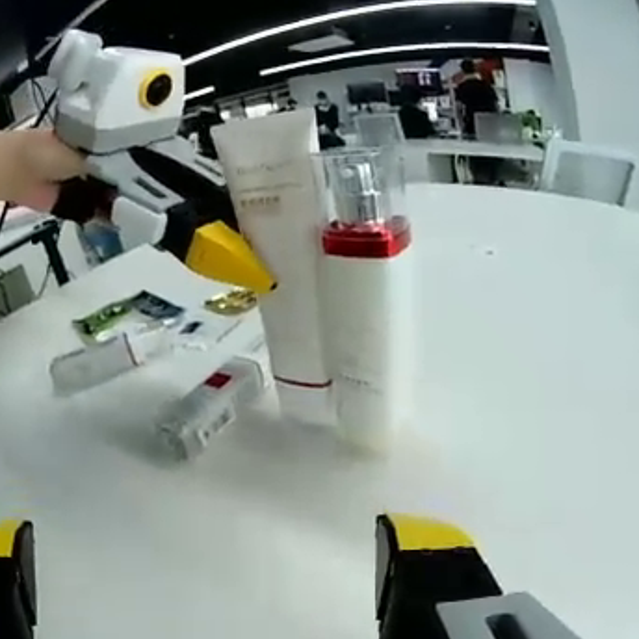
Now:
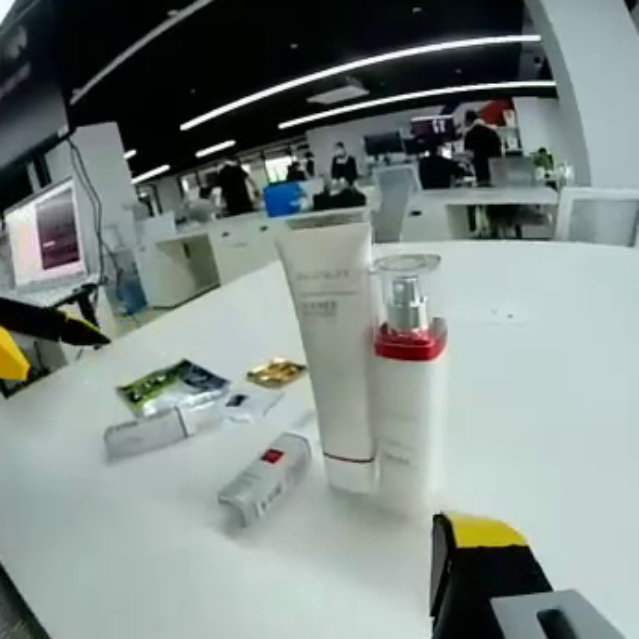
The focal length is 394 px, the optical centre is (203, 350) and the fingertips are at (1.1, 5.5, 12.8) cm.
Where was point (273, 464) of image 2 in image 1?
[218, 389]
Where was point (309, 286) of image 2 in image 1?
[249, 181]
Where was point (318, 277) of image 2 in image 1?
[259, 170]
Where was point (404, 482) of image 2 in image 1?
[363, 408]
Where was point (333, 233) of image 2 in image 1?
[275, 120]
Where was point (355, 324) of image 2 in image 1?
[302, 220]
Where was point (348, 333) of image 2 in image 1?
[294, 231]
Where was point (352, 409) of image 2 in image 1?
[302, 323]
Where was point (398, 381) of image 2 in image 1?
[351, 285]
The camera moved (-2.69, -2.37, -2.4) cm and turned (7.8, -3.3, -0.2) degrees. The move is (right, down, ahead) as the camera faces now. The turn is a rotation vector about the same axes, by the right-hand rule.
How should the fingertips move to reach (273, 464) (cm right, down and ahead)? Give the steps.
Match in image 1: (218, 389)
Lens distortion: too large to triangulate
Depth ≈ 28.1 cm
Right of the camera ≈ 5.1 cm
Down from the camera ≈ 8.5 cm
From the fingertips = (right, down, depth) - fingertips = (5.1, 8.5, 28.1) - (1.1, 5.5, 12.8) = (4.0, 3.0, 15.3) cm
Between the fingers? no
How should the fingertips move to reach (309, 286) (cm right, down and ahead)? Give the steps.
Match in image 1: (249, 181)
Lens distortion: too large to triangulate
Depth ≈ 22.5 cm
Right of the camera ≈ 6.2 cm
Down from the camera ≈ -3.8 cm
From the fingertips = (right, down, depth) - fingertips = (6.2, -3.8, 22.5) - (1.1, 5.5, 12.8) = (5.1, -9.3, 9.7) cm
Between the fingers? no
